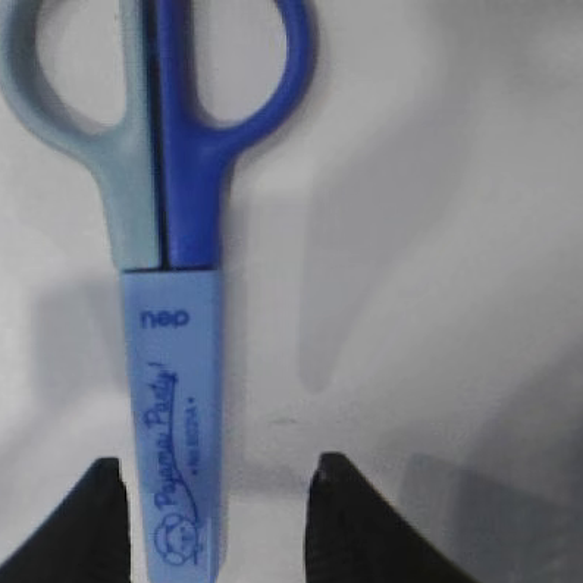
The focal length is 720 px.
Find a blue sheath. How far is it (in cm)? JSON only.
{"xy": [171, 307], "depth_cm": 13.1}
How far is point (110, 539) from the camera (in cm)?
9.9
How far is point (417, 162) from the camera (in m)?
0.13
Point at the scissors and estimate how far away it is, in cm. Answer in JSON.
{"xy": [157, 165], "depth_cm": 12.9}
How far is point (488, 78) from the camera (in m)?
0.12
